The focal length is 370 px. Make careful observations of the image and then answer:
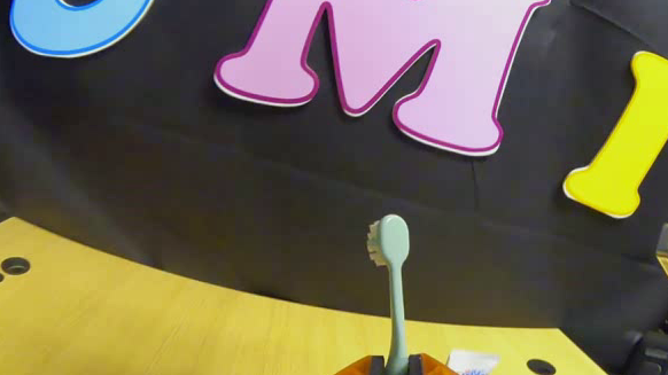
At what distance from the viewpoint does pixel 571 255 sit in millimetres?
506

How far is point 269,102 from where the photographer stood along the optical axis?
410 millimetres

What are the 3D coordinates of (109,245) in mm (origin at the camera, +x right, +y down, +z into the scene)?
(-383, 105, 529)

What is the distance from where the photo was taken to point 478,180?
460mm

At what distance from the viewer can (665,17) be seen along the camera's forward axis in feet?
1.151

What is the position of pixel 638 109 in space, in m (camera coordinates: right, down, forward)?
(0.455, -0.143, 0.405)

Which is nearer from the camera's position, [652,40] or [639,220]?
[652,40]

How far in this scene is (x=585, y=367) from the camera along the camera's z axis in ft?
1.548

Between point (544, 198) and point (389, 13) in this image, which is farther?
point (544, 198)

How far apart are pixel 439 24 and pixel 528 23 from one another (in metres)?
0.125

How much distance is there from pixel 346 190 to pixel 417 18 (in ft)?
0.846

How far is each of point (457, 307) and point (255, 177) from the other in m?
0.401

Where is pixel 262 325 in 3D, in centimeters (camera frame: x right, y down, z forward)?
(-11.2, 22.6, 50.0)

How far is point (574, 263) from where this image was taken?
512mm

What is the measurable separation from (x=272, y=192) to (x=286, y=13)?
0.250 metres

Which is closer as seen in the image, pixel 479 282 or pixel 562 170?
pixel 562 170

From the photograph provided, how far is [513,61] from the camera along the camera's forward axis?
398 millimetres

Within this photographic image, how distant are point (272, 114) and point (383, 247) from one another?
1.036ft

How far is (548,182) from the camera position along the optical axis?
459 mm

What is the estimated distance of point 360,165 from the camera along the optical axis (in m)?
0.454

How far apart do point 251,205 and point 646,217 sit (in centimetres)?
65.2
